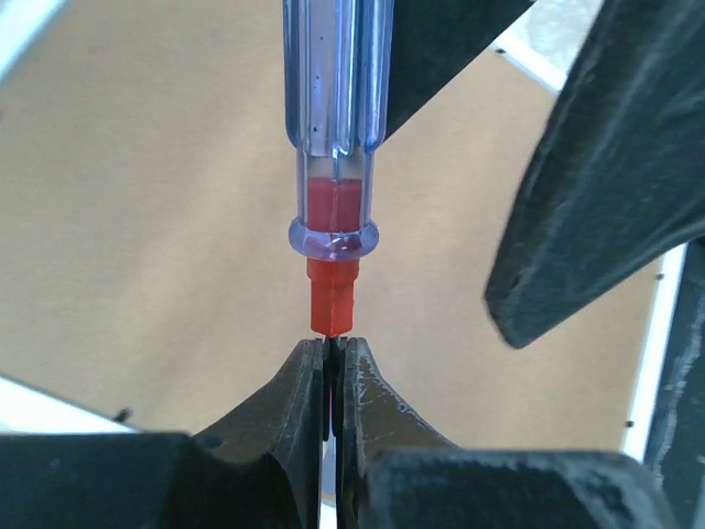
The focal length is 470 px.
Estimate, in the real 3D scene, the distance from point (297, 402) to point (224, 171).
About 18.0 centimetres
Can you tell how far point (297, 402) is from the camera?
About 9.3 centimetres
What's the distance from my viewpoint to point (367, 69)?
About 9.0 centimetres
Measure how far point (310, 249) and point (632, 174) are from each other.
About 6.3 centimetres
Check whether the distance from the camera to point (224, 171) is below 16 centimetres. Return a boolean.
False
